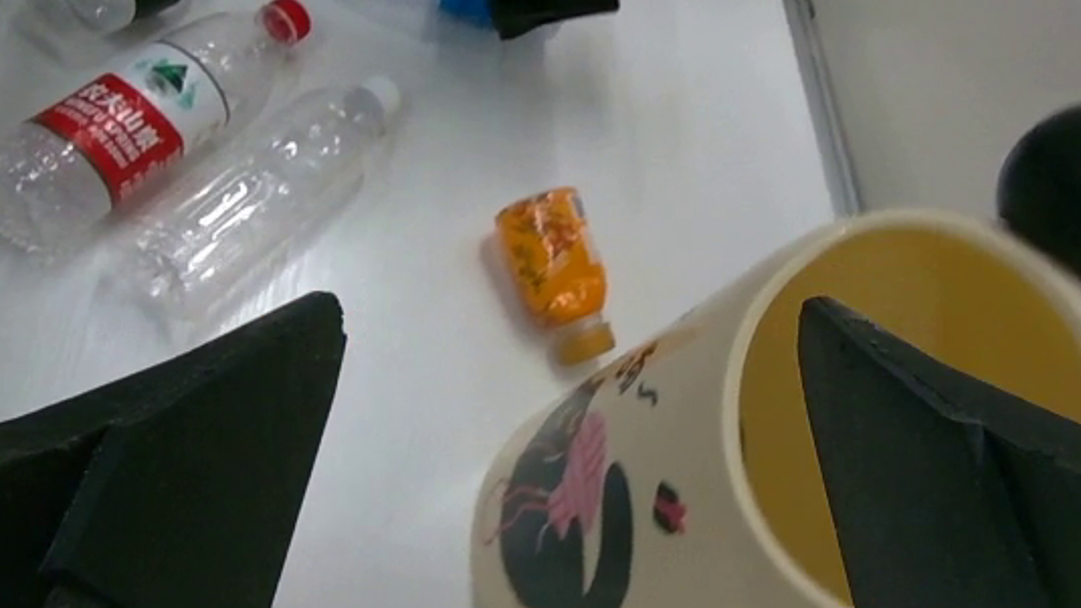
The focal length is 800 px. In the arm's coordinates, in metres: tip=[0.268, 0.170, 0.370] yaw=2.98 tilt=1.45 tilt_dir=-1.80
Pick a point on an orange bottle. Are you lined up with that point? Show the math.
Orange bottle: at (546, 239)
Where the gripper would land if it went straight down: (257, 564)
Gap right in the picture ≈ 0.131 m
Gap up in the picture ≈ 0.208 m
Picture right, in the arm's axes = (cos(yaw), sin(yaw)) = (cos(2.98), sin(2.98)) = (-0.987, 0.161)
Picture up, in the arm's axes = (-sin(yaw), cos(yaw)) = (-0.161, -0.987)
Move = gap right × picture right + gap up × picture up = 0.131 × (-0.987, 0.161) + 0.208 × (-0.161, -0.987) = (-0.163, -0.184) m
Goal = tip + move = (0.268, 0.170) + (-0.163, -0.184) = (0.105, -0.014) m
Distance to move = √((-0.163)² + (-0.184)²) = 0.246 m
Lined up (within 0.02 m)? 0.246 ≥ 0.02, so no
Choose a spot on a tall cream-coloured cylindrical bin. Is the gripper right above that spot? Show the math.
Tall cream-coloured cylindrical bin: at (657, 560)
Where the gripper would land if it went straight down: (257, 564)
Gap right in the picture ≈ 0.126 m
Gap up in the picture ≈ -0.012 m
Picture right, in the arm's axes = (cos(yaw), sin(yaw)) = (cos(2.98), sin(2.98)) = (-0.987, 0.161)
Picture up, in the arm's axes = (-sin(yaw), cos(yaw)) = (-0.161, -0.987)
Move = gap right × picture right + gap up × picture up = 0.126 × (-0.987, 0.161) + (-0.012) × (-0.161, -0.987) = (-0.122, 0.032) m
Goal = tip + move = (0.268, 0.170) + (-0.122, 0.032) = (0.146, 0.202) m
Distance to move = √((-0.122)² + 0.032²) = 0.126 m
Lined up (within 0.02 m)? 0.126 ≥ 0.02, so no
